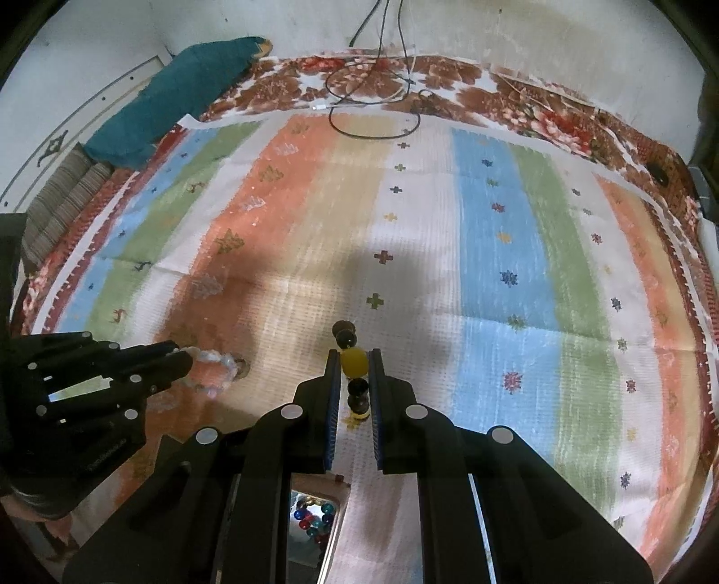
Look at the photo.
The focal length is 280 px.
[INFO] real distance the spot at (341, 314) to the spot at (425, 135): 36.2 cm
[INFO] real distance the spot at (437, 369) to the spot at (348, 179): 27.4 cm
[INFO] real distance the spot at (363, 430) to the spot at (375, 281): 14.2 cm
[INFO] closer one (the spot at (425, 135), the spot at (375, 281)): the spot at (375, 281)
